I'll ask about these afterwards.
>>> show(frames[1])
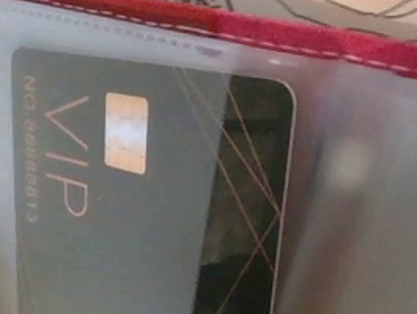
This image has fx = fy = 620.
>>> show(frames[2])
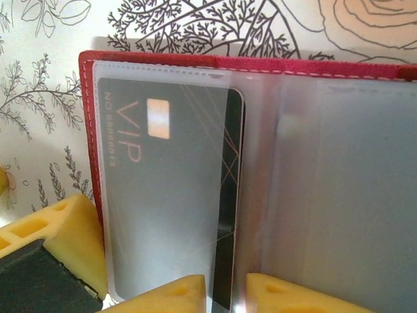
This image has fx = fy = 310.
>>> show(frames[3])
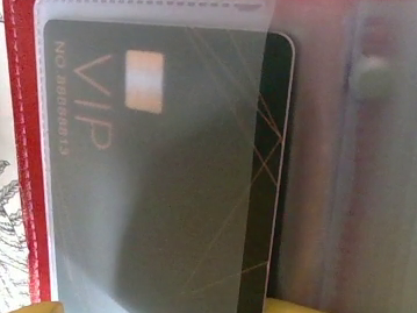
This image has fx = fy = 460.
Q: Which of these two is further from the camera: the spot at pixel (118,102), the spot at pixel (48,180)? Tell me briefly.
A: The spot at pixel (48,180).
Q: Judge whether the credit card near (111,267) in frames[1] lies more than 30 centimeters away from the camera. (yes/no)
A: no
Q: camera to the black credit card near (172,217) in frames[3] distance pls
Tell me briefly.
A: 9.4 centimeters or so.
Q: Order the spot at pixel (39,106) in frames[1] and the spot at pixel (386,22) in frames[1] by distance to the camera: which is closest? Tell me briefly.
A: Closer: the spot at pixel (386,22) in frames[1]
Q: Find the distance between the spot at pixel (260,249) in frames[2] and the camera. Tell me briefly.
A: Approximately 8.7 centimeters.
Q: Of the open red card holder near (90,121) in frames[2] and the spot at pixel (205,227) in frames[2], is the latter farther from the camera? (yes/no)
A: no
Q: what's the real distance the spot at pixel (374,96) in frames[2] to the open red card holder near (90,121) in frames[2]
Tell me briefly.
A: Roughly 9.5 centimeters in a straight line.
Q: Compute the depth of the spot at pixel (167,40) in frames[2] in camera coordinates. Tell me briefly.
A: The camera is 9.7 centimeters from the spot at pixel (167,40) in frames[2].
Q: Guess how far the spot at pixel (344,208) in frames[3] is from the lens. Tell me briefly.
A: About 8.4 centimeters from the camera.
